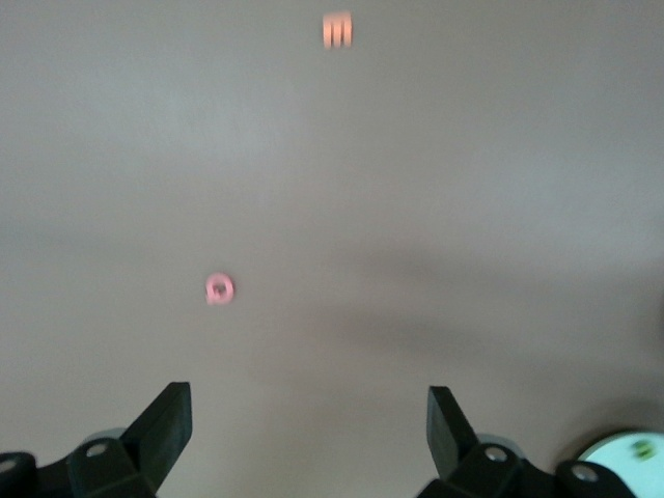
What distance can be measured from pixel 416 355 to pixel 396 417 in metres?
0.091

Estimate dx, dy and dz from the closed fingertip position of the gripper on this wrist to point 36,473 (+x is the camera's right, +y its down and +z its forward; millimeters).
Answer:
(-65, -6, -63)

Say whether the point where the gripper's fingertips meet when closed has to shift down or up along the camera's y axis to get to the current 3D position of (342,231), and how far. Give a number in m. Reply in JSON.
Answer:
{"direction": "up", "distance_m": 0.088}

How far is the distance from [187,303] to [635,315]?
0.565 meters

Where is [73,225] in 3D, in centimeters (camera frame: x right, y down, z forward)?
(-30.8, -3.3, 46.9)

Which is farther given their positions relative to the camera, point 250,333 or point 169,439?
point 250,333

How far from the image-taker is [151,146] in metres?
0.454

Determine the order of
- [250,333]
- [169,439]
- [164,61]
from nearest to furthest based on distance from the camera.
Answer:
[169,439] < [164,61] < [250,333]

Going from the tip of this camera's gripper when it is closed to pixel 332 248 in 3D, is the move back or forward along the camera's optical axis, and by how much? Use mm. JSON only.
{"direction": "forward", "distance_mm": 318}

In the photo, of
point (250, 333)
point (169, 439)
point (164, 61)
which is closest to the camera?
point (169, 439)

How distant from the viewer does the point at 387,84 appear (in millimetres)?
448

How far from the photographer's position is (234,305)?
493 mm

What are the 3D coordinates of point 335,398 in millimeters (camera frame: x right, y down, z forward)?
(0, 189, 521)

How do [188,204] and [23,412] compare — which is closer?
[188,204]

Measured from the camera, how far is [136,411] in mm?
518

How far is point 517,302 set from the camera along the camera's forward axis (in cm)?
50.1

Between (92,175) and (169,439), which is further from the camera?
(92,175)

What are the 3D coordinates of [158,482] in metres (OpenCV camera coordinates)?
(-0.055, 0.072, 0.124)

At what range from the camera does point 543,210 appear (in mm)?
479

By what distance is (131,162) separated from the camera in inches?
17.98

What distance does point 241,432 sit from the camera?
0.527 metres

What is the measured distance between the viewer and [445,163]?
0.466 m

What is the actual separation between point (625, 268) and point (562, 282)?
0.079 m

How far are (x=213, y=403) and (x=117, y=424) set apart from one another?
13.0 cm

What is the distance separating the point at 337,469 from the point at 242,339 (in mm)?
224

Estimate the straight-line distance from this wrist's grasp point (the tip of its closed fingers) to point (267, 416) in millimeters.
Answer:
397

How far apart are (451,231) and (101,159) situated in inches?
16.37
